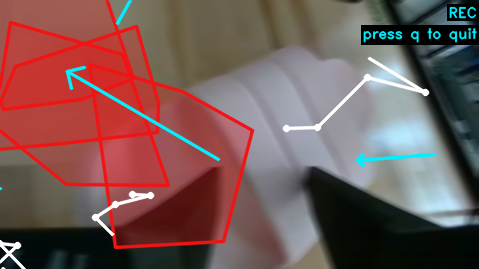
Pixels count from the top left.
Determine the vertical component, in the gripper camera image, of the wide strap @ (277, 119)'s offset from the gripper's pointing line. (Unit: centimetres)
Up: 2.5 cm

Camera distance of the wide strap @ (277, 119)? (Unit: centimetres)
10.4 cm

